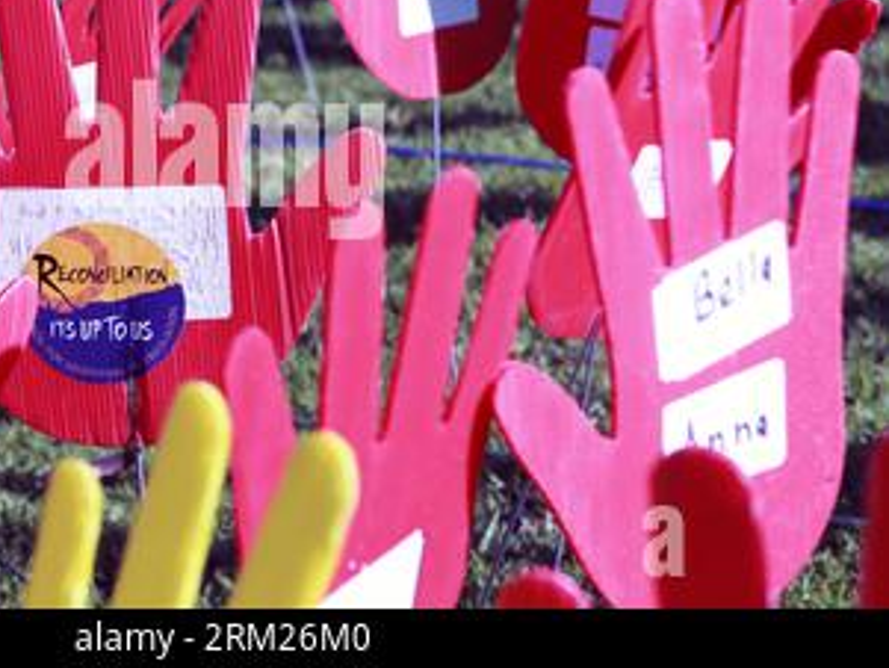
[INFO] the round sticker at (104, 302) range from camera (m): 1.74
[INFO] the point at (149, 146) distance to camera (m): 1.76
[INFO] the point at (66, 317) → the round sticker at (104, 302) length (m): 0.02
